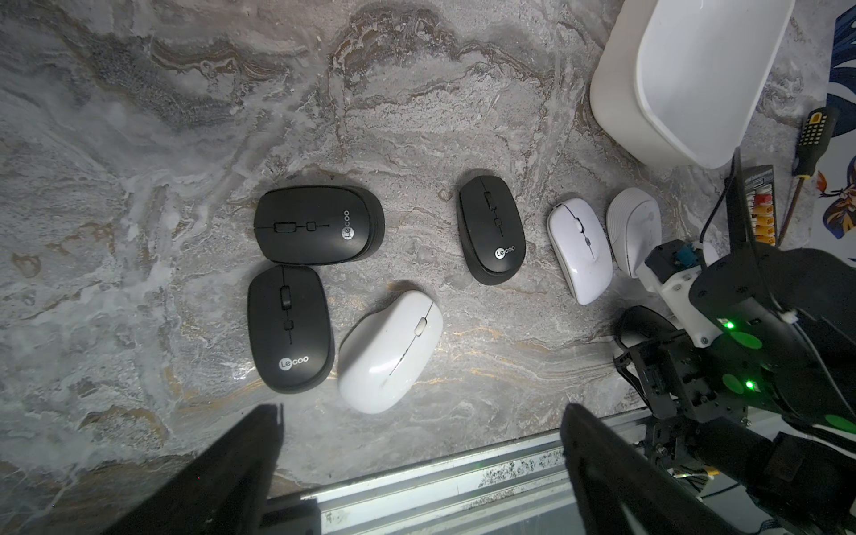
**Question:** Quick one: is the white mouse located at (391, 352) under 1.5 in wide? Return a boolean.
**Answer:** False

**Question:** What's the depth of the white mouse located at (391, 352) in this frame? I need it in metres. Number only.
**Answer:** 0.248

